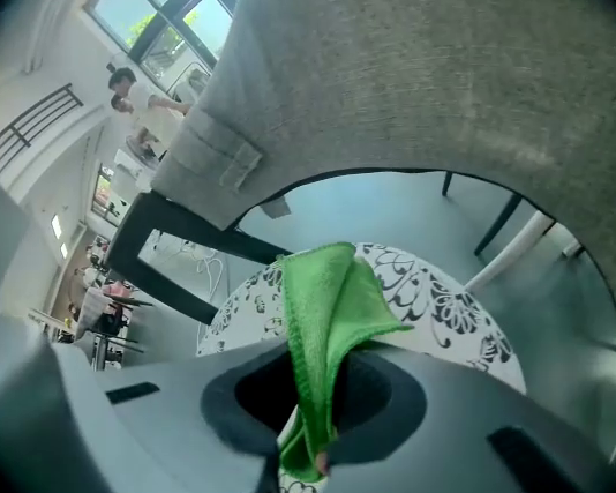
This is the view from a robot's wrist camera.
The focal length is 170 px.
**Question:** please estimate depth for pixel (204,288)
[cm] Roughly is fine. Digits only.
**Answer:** 109

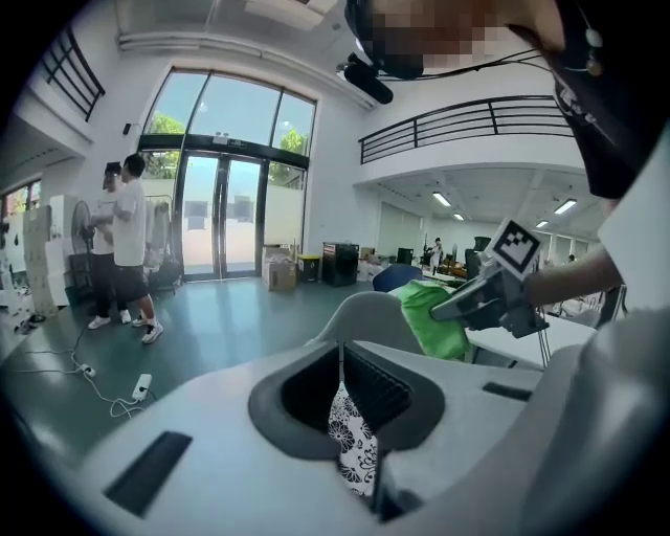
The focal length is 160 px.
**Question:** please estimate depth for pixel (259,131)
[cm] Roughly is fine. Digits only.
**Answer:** 230

